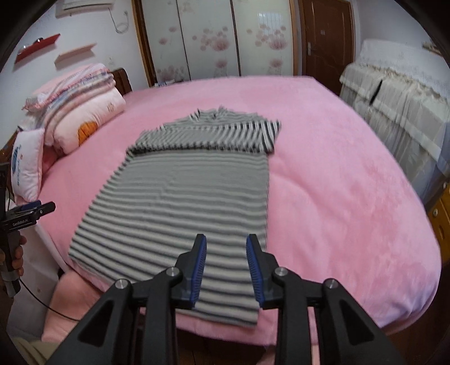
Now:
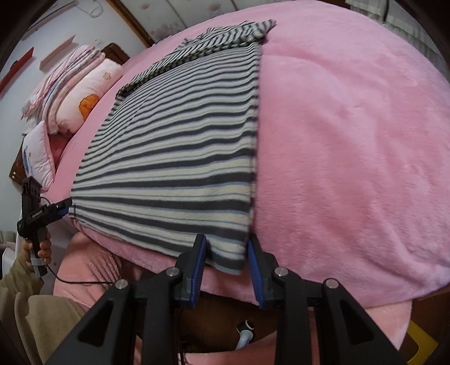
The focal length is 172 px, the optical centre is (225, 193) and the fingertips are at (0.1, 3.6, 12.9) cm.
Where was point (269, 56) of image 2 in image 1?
[275, 176]
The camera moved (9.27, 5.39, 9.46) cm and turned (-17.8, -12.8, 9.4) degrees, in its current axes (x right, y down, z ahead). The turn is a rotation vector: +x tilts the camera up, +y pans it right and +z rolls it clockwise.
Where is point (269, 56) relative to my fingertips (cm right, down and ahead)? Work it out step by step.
Same point in image 1: (275, 176)
Lens distortion: too large to triangulate
Depth by eye ≈ 19.1 cm
Right of the camera ≈ 6.6 cm
Down from the camera ≈ -20.8 cm
From the fingertips = (right, down, depth) - fingertips = (6.6, -20.8, 19.1) - (0.1, 3.6, 12.9) = (6.5, -24.4, 6.2) cm
Between the fingers? no
